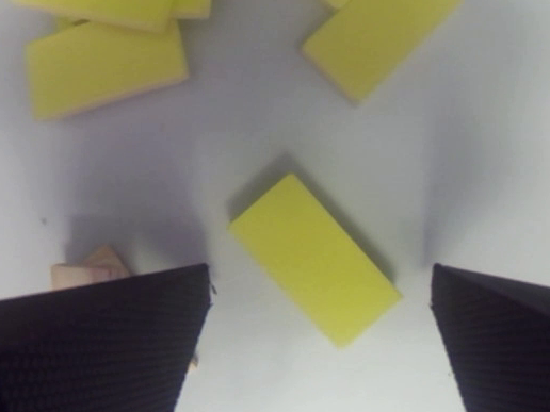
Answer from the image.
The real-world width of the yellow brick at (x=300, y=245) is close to two centimetres.
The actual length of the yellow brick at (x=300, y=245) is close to four centimetres.
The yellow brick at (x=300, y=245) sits twelve centimetres from the camera.
